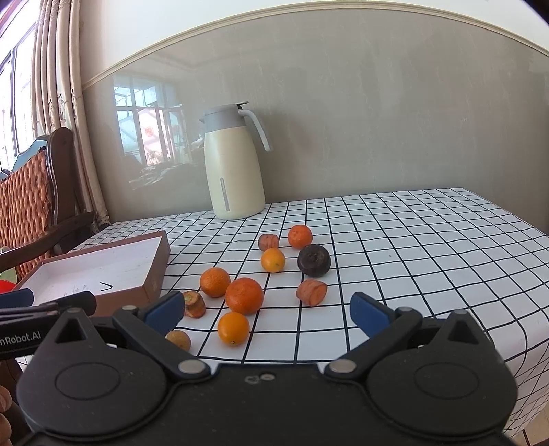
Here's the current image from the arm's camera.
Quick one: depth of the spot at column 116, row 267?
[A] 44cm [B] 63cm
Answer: A
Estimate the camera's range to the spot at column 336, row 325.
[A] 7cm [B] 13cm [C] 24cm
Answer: C
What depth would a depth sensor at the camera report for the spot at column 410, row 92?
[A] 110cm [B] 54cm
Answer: B
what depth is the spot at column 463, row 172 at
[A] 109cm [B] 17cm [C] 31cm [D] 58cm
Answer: D
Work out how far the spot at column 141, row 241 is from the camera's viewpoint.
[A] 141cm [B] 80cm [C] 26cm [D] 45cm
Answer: D
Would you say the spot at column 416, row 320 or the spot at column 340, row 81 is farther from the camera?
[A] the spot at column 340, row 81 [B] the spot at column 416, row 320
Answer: A
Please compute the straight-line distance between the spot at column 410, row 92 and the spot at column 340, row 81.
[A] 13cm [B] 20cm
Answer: B
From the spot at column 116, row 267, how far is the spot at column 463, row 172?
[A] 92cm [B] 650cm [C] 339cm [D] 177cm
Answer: A
